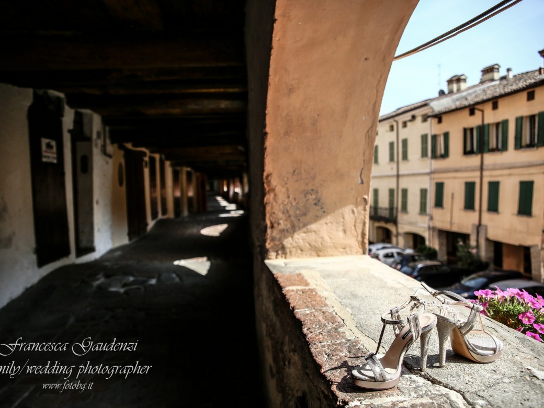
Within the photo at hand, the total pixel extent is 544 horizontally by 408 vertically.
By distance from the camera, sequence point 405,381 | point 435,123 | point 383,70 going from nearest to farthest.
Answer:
point 405,381 → point 383,70 → point 435,123

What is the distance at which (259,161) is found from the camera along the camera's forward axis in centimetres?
238

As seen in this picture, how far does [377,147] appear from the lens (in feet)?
62.7

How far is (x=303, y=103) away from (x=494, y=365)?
1.55 m

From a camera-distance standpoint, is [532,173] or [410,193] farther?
[410,193]

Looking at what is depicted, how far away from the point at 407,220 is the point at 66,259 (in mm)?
15496

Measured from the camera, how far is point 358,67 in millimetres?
1911

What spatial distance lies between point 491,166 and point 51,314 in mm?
13725

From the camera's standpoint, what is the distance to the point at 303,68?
186cm

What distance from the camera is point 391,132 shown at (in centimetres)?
1773

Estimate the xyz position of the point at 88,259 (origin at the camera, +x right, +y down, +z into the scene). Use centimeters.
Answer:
(-317, 96, 574)

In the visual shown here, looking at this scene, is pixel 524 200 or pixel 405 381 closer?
pixel 405 381

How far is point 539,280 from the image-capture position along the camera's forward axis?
35.1 feet

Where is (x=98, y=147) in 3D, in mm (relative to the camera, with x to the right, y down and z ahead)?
(-3135, -1013, 5988)

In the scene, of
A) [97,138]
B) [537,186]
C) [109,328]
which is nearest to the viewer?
[109,328]

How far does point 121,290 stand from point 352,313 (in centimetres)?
374

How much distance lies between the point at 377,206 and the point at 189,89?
55.5 ft

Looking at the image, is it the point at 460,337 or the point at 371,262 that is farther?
the point at 371,262

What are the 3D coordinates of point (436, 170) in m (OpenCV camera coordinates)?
(7.23, -1.48, 14.91)

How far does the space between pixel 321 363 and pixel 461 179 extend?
48.5 feet

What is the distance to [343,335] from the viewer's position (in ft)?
4.05

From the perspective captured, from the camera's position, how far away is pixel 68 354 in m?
3.01

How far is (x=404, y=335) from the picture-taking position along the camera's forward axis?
0.93 metres
